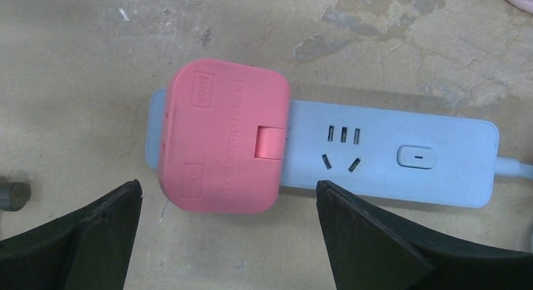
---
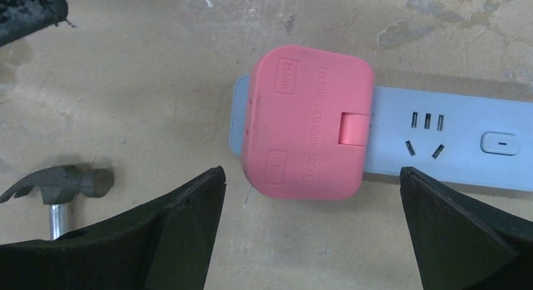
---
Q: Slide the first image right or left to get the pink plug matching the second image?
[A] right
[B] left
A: [A] right
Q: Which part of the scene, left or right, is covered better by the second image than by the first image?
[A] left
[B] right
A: [A] left
